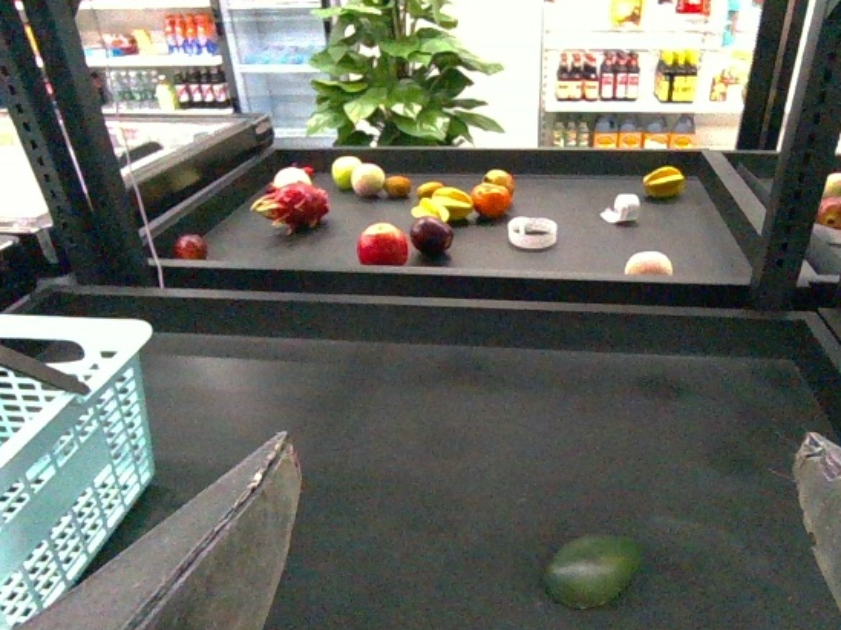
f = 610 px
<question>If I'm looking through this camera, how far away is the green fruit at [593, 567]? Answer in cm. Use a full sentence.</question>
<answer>Seen from the camera, the green fruit at [593, 567] lies at a depth of 53.4 centimeters.</answer>
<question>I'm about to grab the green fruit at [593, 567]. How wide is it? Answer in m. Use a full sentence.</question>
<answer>The width of the green fruit at [593, 567] is 0.084 meters.</answer>
